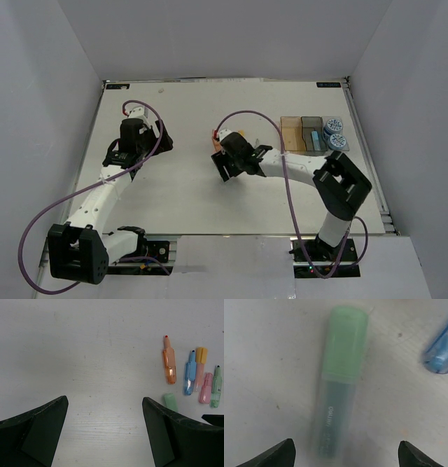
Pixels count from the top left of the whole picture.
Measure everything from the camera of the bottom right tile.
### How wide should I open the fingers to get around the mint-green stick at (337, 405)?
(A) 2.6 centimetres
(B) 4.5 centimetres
(A) 2.6 centimetres

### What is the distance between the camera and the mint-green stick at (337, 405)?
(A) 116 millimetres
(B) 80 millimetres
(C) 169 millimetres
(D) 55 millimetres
(C) 169 millimetres

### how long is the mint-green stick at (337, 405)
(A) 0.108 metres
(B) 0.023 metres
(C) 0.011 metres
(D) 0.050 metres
(A) 0.108 metres

